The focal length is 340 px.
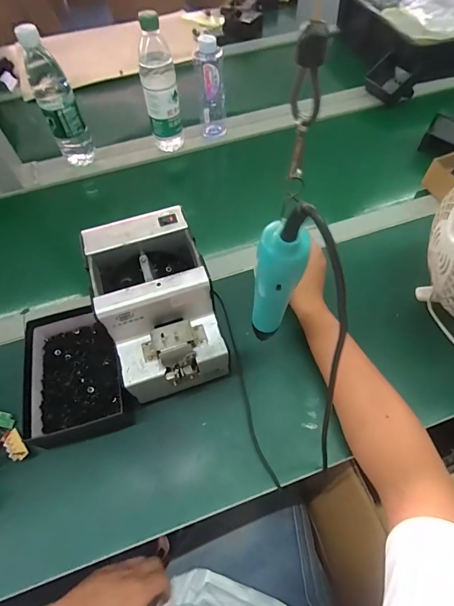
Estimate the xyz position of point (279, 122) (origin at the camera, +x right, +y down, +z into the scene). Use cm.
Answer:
(12.3, -42.3, 79.7)

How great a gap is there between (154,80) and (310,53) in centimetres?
57.4

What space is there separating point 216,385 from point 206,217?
559 millimetres

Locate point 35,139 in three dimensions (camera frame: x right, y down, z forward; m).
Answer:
(-0.580, -0.493, 1.028)

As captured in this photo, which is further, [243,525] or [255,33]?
[255,33]

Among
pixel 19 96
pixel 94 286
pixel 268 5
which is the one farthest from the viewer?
pixel 268 5

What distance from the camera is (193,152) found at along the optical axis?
765 millimetres

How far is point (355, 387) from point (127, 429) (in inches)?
11.17

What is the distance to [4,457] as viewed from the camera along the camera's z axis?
0.400m

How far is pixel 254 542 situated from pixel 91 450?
0.286 meters

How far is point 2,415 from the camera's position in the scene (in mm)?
435

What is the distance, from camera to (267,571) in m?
0.487

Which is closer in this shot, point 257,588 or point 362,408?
point 362,408

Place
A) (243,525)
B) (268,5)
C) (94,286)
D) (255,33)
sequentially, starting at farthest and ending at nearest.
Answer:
(268,5) → (255,33) → (243,525) → (94,286)

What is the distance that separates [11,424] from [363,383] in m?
0.439

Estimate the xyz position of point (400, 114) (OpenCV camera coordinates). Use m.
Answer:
(0.418, -0.453, 0.816)

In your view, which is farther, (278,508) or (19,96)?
(19,96)

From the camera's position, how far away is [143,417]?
1.431 feet

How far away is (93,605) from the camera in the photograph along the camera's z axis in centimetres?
33.7

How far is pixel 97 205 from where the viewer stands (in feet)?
2.636

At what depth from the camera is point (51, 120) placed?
0.621 metres

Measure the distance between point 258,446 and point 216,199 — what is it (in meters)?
0.645

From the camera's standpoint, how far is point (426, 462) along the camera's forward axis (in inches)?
13.24
